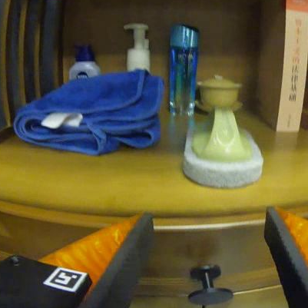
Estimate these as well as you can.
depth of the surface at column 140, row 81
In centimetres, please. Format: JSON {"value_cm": 32.6}
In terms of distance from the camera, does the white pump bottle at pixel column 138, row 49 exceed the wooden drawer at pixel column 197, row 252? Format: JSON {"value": true}
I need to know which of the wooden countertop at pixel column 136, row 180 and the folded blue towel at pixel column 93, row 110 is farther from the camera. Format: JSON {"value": "folded blue towel"}
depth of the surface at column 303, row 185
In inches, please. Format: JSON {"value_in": 8.0}
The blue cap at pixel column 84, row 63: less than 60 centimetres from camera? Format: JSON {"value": true}
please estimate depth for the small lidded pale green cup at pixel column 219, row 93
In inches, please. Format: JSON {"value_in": 16.1}
